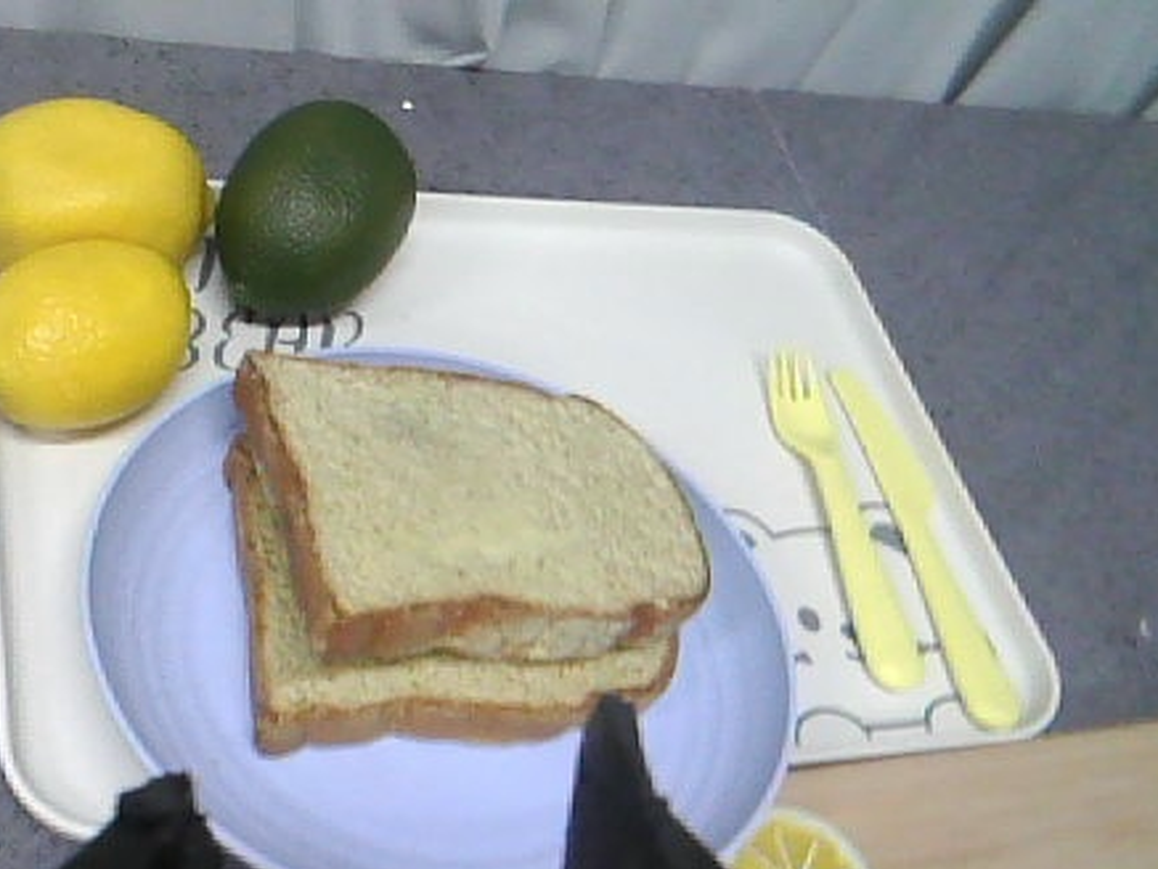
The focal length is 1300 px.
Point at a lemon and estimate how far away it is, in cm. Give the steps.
Location: (78, 332)
Opposite edges: (76, 242), (76, 427)
Apparent size = 427 - 242 = 185 px
Actual size ≈ 5.8 cm
Distance from the camera = focal length × actual size / apparent size = 1300 × 5.8 / 185 = 40.8 cm
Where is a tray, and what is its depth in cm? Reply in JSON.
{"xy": [655, 311], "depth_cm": 54.9}
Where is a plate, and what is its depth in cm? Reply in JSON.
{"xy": [401, 833], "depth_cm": 37.2}
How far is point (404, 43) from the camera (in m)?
0.59
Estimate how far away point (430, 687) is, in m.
0.38
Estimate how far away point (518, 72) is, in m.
0.62
